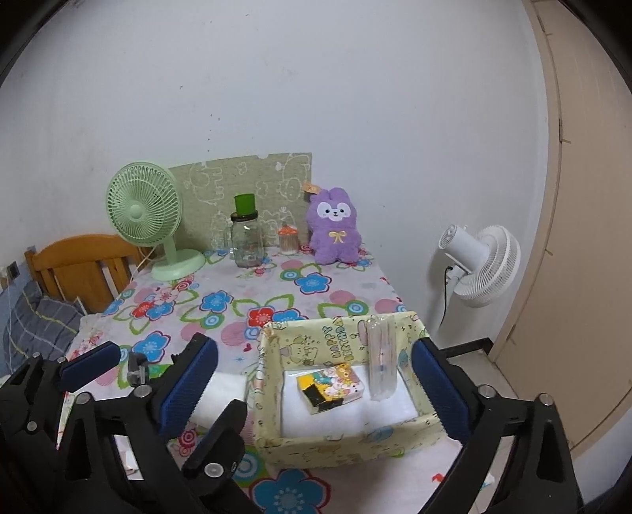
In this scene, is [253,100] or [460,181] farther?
[460,181]

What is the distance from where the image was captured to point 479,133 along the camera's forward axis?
0.61 m

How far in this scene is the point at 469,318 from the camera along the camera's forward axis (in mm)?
1048

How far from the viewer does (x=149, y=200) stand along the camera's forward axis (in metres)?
0.43

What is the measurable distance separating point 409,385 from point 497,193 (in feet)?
2.87

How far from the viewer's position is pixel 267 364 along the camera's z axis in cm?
24.3

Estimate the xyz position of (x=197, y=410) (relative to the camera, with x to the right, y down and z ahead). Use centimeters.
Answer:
(-14.2, 17.0, 23.7)

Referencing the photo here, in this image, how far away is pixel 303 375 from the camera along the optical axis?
0.29m

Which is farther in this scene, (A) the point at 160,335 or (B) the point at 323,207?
(B) the point at 323,207

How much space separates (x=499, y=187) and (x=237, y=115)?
96.6 cm

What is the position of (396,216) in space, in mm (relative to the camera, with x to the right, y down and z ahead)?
(270, -177, 748)

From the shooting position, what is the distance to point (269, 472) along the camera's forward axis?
0.20m

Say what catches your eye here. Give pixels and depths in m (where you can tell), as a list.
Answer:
- printed tissue pack [330,388]: 0.275 m
- clear sleeve [381,362]

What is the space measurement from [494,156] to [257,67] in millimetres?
863

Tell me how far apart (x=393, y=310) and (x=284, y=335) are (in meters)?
0.26

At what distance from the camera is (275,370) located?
0.27 metres

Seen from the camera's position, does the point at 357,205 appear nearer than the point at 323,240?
No

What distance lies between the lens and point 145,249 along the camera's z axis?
0.67 meters
